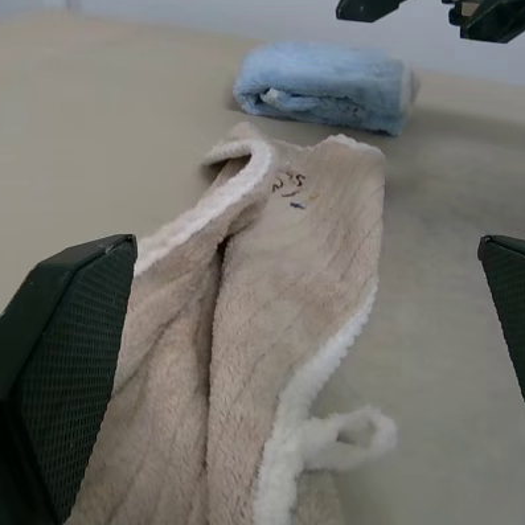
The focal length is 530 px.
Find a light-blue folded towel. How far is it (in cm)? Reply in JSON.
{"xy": [323, 87], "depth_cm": 43.3}
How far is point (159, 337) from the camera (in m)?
0.201
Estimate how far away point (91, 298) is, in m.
0.080
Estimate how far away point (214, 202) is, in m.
0.261
